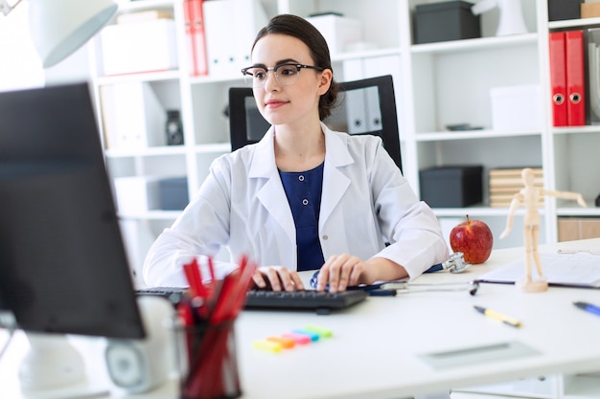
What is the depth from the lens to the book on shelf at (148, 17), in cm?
395.9
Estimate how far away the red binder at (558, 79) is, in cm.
303.3
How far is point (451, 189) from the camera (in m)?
3.328
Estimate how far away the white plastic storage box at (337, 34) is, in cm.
347.5
